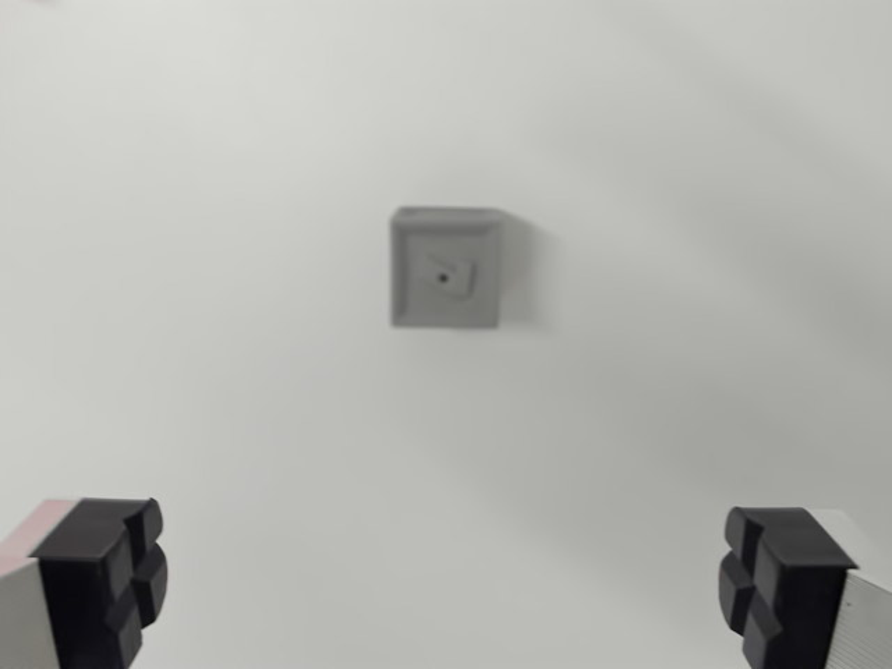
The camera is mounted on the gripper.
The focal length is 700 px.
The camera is 0.389 meters above the table.
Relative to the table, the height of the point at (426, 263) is 0.051 meters.
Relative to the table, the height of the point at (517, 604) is 0.000 meters.
